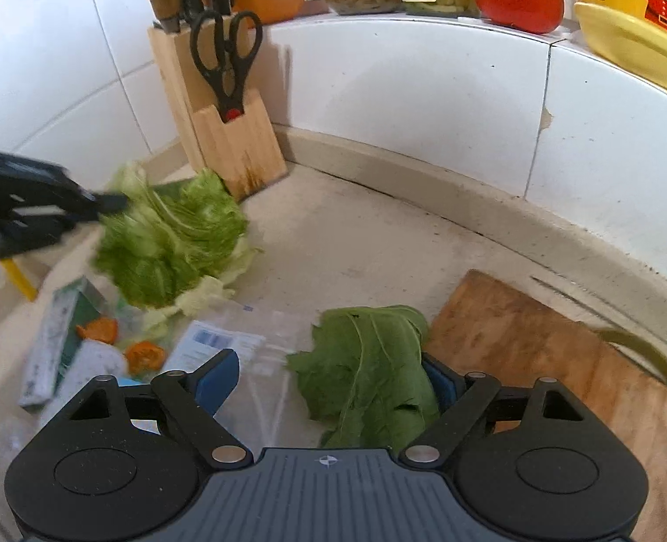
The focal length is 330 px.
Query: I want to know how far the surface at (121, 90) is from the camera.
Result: 322 millimeters
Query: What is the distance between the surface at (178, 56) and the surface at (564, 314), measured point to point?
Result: 376 millimeters
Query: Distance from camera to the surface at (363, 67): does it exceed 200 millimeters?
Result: yep
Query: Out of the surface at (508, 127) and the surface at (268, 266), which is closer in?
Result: the surface at (508, 127)
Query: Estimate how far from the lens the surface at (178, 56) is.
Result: 215 millimeters
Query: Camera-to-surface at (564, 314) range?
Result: 197 millimeters
